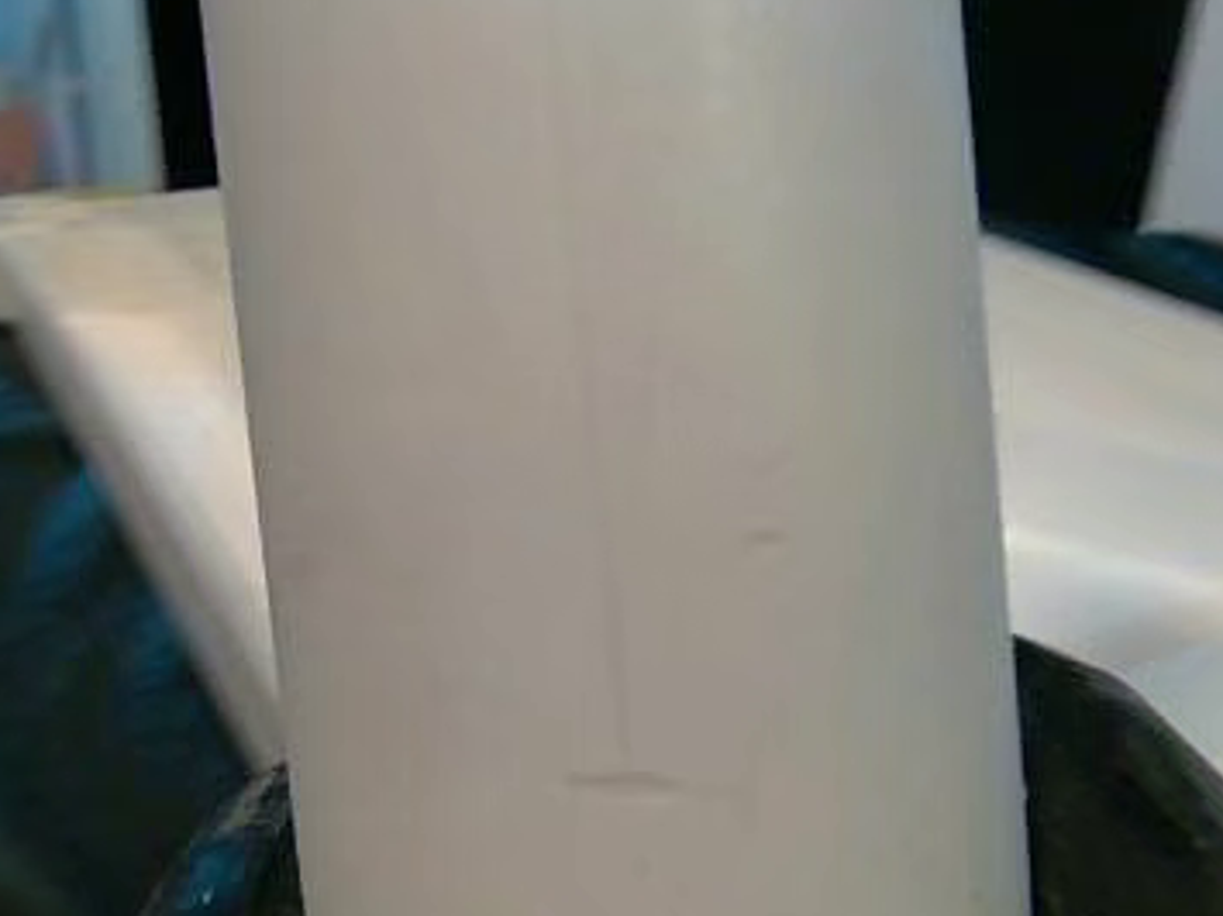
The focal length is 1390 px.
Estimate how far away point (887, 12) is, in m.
0.064
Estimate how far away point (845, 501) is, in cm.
6.2
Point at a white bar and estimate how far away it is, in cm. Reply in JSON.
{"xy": [594, 70], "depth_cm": 6.0}
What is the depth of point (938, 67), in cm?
6.7
